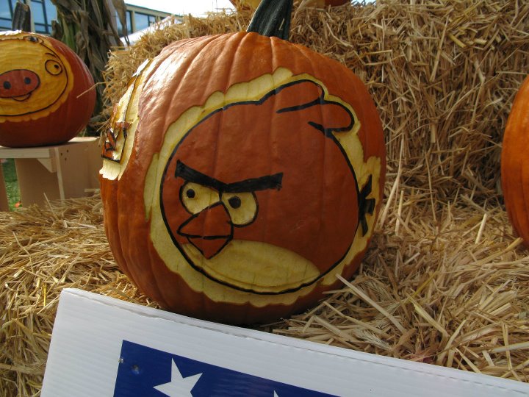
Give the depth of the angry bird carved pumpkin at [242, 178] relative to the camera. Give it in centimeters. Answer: Approximately 68.4 cm
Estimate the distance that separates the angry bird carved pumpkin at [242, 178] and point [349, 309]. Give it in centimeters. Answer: Approximately 24.2 cm
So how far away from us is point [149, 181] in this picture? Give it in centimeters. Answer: Approximately 70.8 cm
